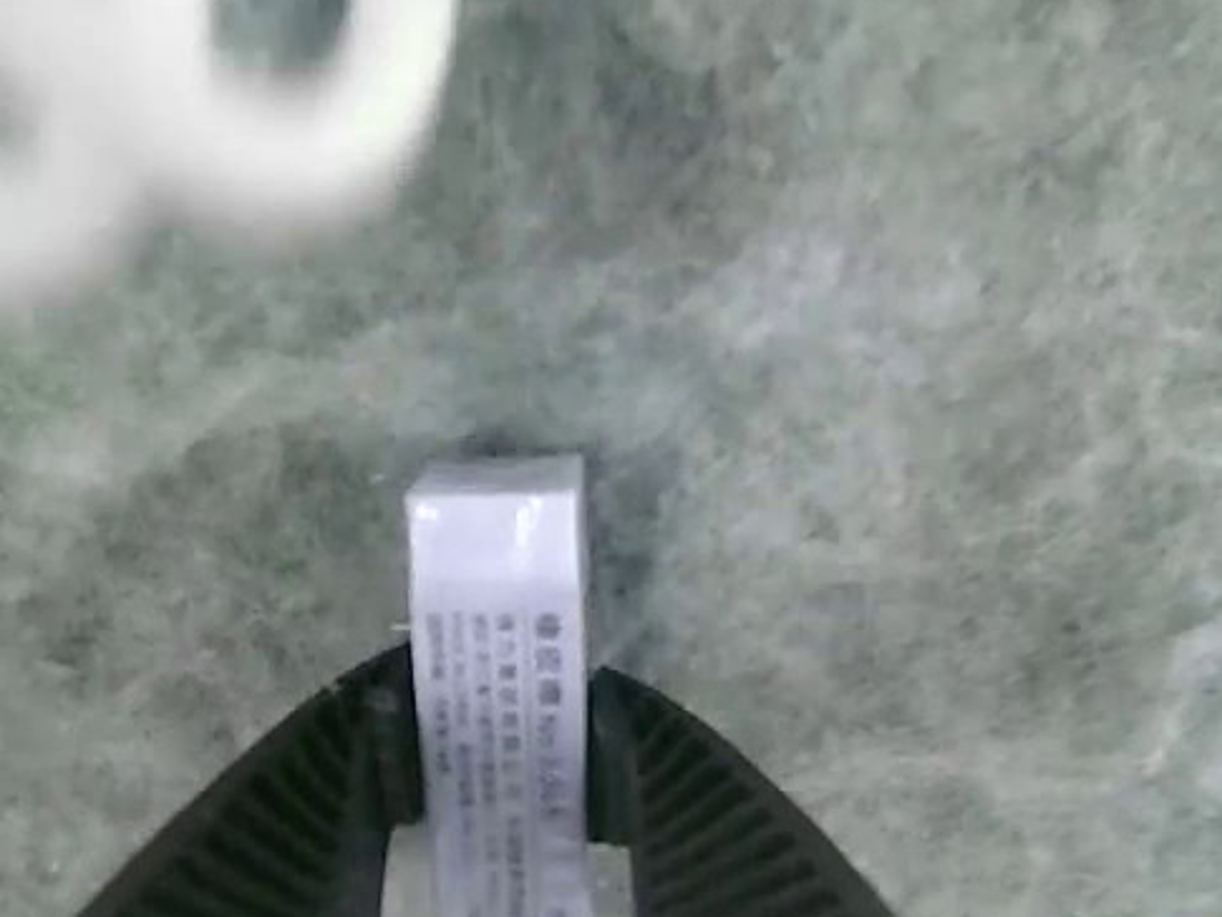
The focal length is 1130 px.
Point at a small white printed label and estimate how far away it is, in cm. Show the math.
Pixel: (495, 570)
Endpoints: (423, 766), (582, 761)
Size in pixels = √((582 - 423)² + (766 - 761)²) = 159 px
True size ≈ 1.6 cm
Depth = focal length × true size / size in pixels = 1130 × 1.6 / 159 = 11.4 cm
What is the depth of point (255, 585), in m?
0.12
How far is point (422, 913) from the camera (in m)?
0.14
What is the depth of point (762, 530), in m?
0.13
